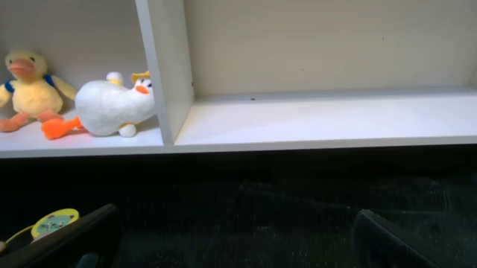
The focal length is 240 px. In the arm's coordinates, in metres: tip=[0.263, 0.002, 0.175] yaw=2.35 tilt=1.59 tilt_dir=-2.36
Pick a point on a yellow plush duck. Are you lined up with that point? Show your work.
Yellow plush duck: at (37, 99)
Going straight down, the gripper lands: below the image
Gap right in the image ~ -0.325 m
Gap up in the image ~ 0.286 m
Image right, in the arm's axes = (cos(yaw), sin(yaw)) = (cos(2.35), sin(2.35)) = (-0.703, 0.711)
Image up, in the arm's axes = (-sin(yaw), cos(yaw)) = (-0.711, -0.703)
Move = gap right * image right + gap up * image up = -0.325 * (-0.703, 0.711) + 0.286 * (-0.711, -0.703) = (0.025, -0.432) m
Goal = tip + move = (0.263, 0.002) + (0.025, -0.432) = (0.288, -0.430) m
Length of the move = sqrt(0.025**2 + (-0.432)**2) = 0.433 m
Lined up (within 0.02 m)? 0.433 >= 0.02, so no
